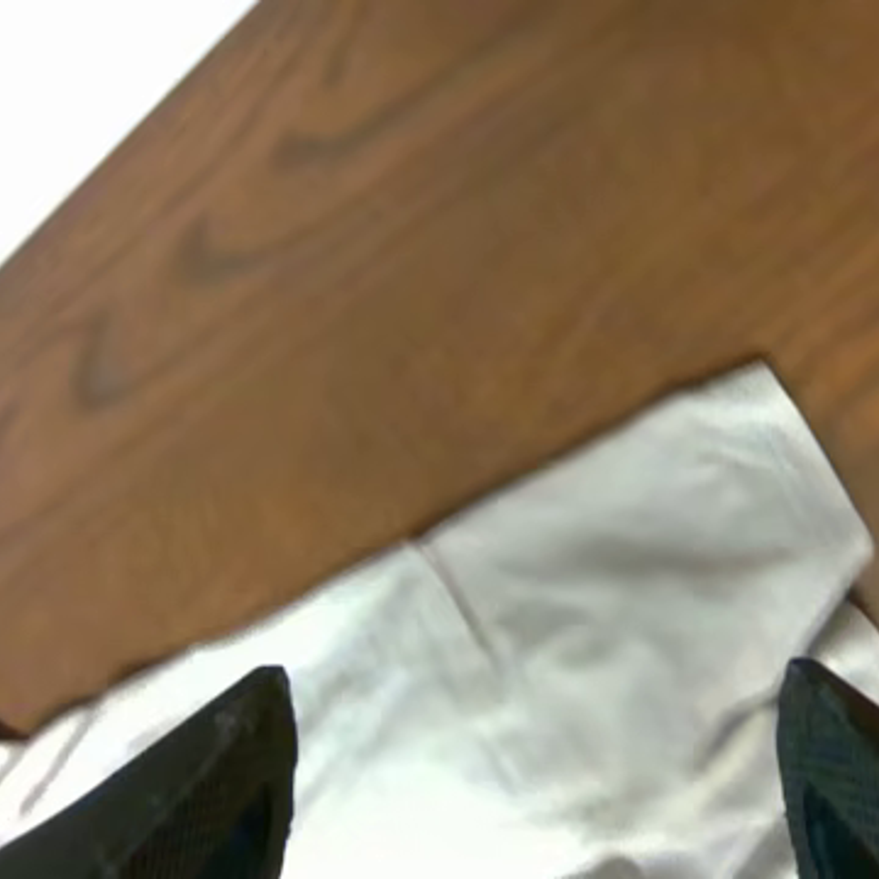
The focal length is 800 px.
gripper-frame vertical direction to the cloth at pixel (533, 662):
down
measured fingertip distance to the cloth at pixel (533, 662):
0.27 m
